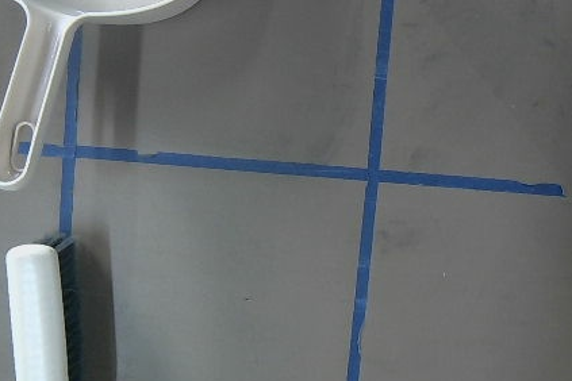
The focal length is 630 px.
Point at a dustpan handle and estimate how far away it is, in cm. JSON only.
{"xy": [39, 65], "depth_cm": 42.6}
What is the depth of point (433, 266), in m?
0.508
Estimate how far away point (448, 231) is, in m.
0.505
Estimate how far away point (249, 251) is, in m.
0.508
